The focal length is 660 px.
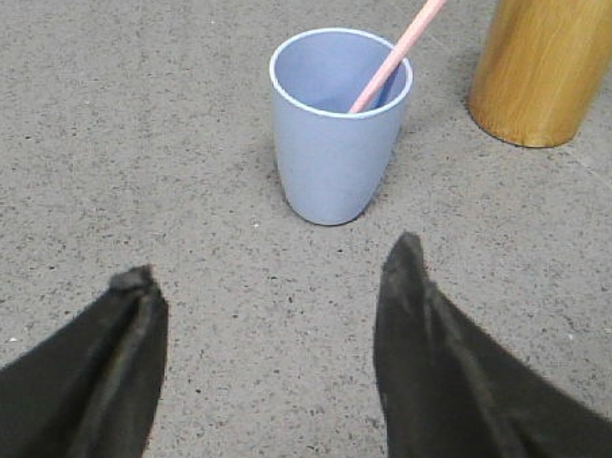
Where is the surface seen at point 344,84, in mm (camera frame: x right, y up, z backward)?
(24, 90, -404)

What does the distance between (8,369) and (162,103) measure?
43.1cm

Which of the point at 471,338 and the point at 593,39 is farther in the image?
the point at 593,39

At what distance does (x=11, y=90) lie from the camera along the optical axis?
1.618ft

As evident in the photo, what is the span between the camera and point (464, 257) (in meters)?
0.41

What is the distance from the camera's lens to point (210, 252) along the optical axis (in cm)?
40.6

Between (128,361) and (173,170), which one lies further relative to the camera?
(173,170)

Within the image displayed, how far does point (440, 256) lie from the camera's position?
0.41 metres

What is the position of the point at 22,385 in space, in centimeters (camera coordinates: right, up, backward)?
(-3.3, -1.8, -7.8)

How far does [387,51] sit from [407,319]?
0.29 m

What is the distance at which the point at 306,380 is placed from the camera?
0.36m

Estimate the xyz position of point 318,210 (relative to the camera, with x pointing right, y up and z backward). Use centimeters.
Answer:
(0.8, 1.1, -40.7)

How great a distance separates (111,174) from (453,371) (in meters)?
0.39

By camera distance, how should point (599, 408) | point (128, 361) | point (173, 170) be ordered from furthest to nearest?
point (173, 170) → point (599, 408) → point (128, 361)

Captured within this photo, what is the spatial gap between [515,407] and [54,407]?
0.05 m

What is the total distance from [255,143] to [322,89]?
82mm

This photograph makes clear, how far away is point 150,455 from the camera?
32.9 centimetres

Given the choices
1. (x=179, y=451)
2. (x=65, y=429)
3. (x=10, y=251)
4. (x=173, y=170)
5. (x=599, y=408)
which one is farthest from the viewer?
(x=173, y=170)

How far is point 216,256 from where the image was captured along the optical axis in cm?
40.4

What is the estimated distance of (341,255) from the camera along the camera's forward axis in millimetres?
410

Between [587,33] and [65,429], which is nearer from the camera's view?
[65,429]

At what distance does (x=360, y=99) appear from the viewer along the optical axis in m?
0.38

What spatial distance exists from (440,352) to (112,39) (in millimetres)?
510
